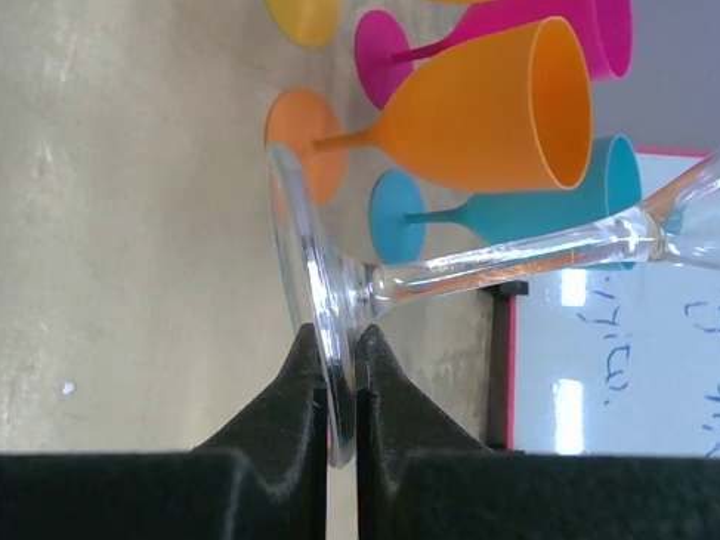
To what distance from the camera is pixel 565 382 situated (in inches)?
23.06

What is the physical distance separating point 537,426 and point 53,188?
456 mm

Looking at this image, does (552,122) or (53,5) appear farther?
(552,122)

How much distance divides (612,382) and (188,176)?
43.5 centimetres

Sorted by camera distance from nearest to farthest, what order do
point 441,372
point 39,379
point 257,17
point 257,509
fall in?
point 257,509 < point 39,379 < point 257,17 < point 441,372

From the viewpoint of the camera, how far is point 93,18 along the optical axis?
291mm

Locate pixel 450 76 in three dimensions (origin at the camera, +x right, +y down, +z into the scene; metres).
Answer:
(0.043, -0.092, 0.305)

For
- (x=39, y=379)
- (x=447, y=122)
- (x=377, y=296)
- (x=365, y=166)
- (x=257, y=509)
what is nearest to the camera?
(x=257, y=509)

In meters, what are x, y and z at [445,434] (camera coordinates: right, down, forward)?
(0.011, 0.021, 0.083)

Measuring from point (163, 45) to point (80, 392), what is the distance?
175 millimetres

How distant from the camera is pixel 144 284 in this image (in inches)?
12.30

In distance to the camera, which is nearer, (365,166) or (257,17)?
(257,17)

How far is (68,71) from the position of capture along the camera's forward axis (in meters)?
0.282

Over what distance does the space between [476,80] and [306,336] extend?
0.201 metres

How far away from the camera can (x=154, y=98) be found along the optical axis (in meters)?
0.318

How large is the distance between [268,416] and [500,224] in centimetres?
34.1

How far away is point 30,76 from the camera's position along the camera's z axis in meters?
0.268

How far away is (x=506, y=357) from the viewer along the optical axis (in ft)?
1.942

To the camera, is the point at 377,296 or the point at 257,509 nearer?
the point at 257,509

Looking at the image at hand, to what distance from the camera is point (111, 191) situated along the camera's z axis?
11.73 inches

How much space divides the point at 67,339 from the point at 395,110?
0.193 meters

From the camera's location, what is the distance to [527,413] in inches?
22.84

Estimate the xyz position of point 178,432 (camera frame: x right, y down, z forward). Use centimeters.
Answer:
(-9.3, 8.3, 32.7)
